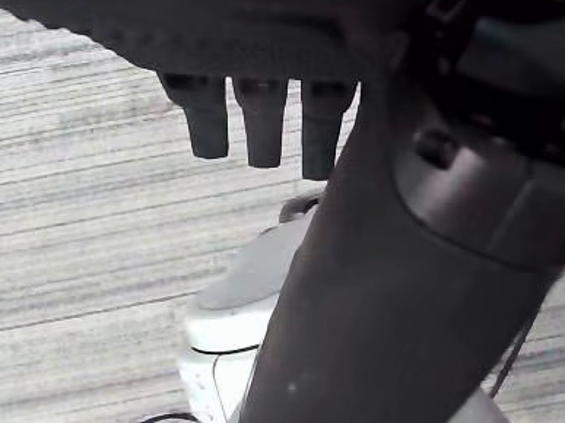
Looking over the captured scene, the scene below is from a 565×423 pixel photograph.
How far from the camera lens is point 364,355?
6.9 cm

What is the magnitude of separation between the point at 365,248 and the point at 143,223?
0.603 metres

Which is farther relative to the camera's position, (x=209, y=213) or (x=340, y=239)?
(x=209, y=213)

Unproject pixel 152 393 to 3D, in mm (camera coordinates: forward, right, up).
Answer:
(639, -177, -251)

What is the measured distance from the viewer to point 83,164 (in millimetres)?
636

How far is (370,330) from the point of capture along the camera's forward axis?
6.6 cm

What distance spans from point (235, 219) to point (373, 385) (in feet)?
1.784

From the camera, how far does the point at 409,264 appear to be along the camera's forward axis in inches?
2.26

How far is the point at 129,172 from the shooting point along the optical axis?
0.630 metres

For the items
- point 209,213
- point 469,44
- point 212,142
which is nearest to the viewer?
point 469,44

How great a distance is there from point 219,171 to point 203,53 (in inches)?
21.37

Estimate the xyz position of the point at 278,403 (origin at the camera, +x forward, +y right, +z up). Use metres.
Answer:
(0.102, -0.001, -0.043)

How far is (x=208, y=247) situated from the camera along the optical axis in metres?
0.618

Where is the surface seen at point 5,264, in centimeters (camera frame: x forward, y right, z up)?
(65.6, -38.1, -7.3)

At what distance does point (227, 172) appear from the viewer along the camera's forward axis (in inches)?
24.01

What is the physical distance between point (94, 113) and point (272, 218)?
285mm

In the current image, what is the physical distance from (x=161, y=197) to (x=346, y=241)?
1.926 feet

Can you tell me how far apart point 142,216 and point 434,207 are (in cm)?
61.4

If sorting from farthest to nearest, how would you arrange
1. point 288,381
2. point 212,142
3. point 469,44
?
point 212,142 > point 288,381 > point 469,44

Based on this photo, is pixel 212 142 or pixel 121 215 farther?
pixel 121 215

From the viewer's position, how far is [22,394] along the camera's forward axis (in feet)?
2.179

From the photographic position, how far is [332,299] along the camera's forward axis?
2.73 inches

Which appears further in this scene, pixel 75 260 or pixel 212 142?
pixel 75 260
